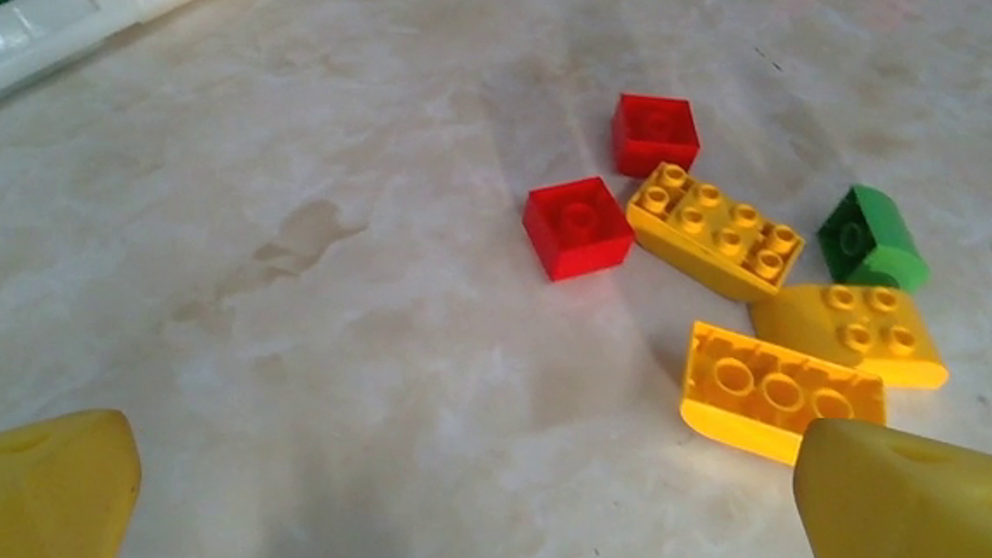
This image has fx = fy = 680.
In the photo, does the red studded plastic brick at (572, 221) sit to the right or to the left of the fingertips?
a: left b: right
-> b
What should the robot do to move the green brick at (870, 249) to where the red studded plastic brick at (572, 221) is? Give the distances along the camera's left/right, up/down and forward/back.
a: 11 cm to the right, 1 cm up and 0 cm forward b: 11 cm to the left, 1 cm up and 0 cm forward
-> b
